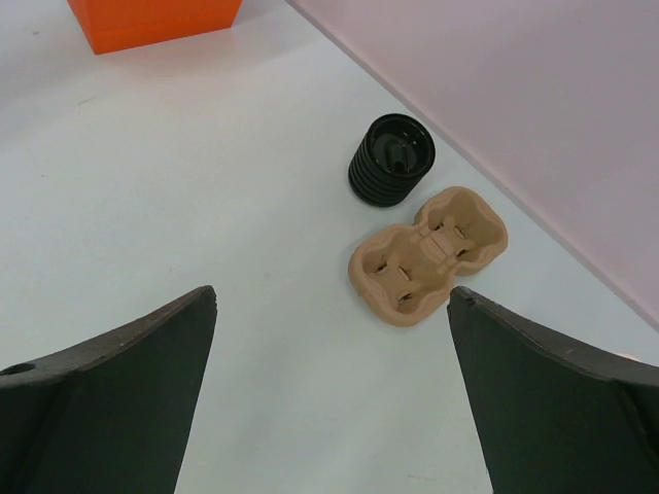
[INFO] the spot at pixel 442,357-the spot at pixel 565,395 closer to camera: the spot at pixel 565,395
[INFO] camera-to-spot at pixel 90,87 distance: 0.526 m
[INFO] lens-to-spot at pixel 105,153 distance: 0.490 m
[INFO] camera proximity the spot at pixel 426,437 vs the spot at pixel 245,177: the spot at pixel 426,437
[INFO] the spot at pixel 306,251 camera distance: 0.494 m
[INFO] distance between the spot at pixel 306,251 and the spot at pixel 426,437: 0.249 m
